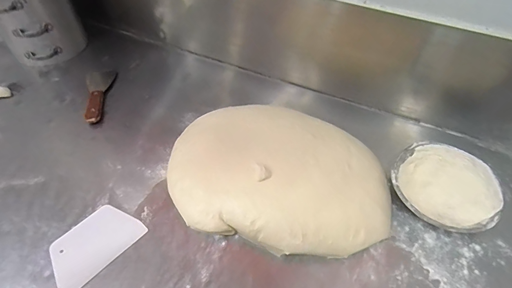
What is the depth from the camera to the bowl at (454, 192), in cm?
58.4
